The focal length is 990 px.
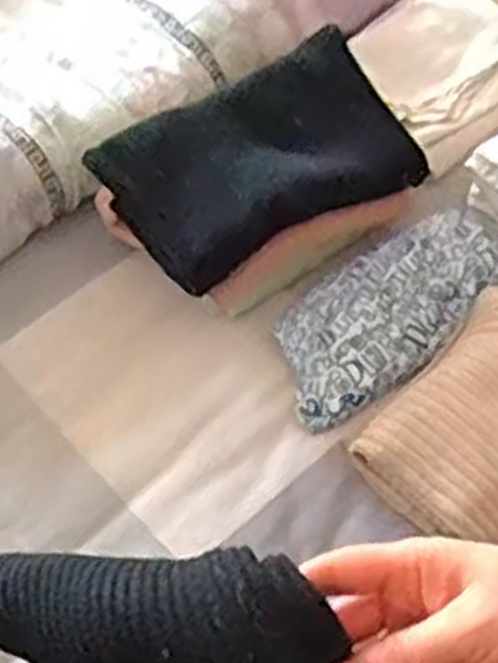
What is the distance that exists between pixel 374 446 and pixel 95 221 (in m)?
0.381

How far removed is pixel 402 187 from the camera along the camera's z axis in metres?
1.022

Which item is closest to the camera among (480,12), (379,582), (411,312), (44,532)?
(379,582)

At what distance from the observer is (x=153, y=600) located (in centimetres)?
39.6

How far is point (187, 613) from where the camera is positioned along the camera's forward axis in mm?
386

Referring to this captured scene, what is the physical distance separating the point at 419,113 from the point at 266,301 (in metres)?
0.301

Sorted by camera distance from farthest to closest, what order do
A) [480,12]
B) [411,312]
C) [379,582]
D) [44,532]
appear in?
[480,12] > [411,312] > [44,532] > [379,582]

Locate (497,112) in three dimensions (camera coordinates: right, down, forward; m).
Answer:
(0.277, -0.244, 1.154)

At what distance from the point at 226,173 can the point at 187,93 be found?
0.153 meters

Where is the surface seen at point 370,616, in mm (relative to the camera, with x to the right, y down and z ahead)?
(51, 119, 406)

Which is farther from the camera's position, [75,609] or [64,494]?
[64,494]

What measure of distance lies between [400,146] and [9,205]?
394mm

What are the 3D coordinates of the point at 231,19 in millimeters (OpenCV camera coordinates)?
(-20, -335, 1097)

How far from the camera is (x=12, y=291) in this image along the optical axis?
1.008 meters

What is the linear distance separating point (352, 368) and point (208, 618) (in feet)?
1.986

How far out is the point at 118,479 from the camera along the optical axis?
92.0 centimetres

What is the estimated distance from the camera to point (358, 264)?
39.86 inches

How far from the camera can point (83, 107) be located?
1.025 m

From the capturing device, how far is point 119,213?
99.1 cm

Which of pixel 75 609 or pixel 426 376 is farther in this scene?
pixel 426 376

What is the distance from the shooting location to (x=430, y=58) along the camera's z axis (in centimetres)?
117.4

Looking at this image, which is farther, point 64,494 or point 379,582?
point 64,494

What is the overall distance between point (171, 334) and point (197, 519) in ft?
0.639
